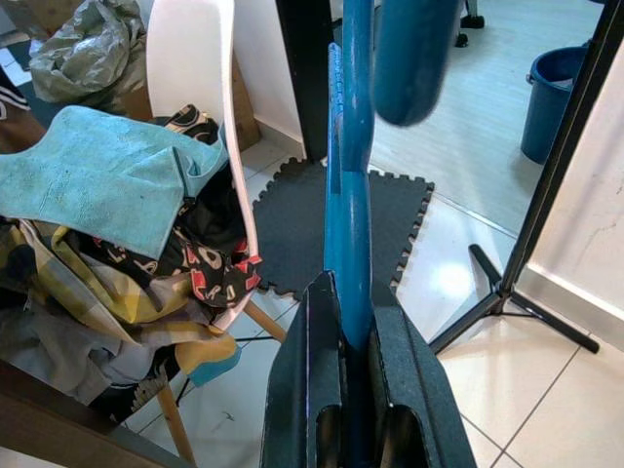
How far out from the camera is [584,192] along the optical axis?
73.4 centimetres

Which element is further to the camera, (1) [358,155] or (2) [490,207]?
(2) [490,207]

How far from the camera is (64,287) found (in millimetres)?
435

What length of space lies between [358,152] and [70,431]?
0.441m

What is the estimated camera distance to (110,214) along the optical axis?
1.513ft

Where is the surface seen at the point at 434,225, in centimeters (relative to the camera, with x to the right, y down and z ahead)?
(36.3, -1.6, 115.9)

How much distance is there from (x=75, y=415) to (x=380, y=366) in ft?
1.449

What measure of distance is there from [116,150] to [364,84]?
0.534 metres

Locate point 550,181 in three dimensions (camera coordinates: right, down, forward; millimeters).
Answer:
(404, -83, 663)

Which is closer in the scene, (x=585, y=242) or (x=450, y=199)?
(x=585, y=242)

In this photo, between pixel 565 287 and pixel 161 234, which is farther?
pixel 565 287

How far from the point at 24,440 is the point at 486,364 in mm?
850

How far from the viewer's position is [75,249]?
0.449 m

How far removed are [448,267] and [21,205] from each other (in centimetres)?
93.2

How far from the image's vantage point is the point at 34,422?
35.0 cm

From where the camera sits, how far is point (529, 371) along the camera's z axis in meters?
0.870

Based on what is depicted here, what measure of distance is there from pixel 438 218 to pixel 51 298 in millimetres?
996

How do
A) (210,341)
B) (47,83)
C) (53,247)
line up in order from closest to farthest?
1. (53,247)
2. (210,341)
3. (47,83)

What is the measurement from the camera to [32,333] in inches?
19.50

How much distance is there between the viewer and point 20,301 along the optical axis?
49.3 centimetres

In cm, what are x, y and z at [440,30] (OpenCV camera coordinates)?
(2.0, -3.1, 6.0)

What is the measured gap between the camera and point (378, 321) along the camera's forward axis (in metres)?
0.077

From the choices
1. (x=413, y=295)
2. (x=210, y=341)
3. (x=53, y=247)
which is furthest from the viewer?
(x=413, y=295)
